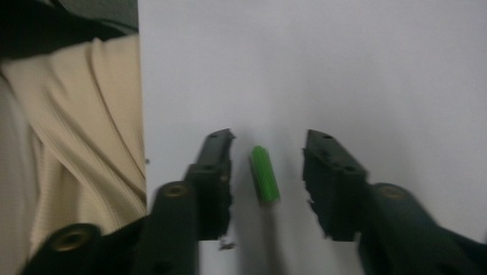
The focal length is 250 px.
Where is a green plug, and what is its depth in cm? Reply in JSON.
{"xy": [264, 172], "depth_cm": 11.5}
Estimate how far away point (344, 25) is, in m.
0.14
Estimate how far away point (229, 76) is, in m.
0.14
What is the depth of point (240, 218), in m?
0.12
